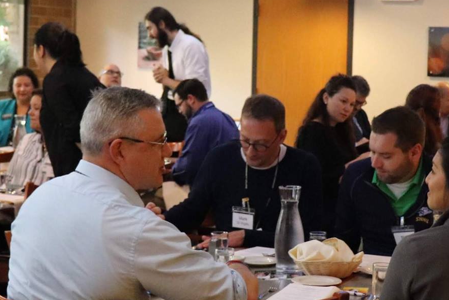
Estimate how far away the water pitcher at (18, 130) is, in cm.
683.2
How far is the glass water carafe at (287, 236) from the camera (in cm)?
356.2
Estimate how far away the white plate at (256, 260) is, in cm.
368.4
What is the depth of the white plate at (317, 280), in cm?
341.6
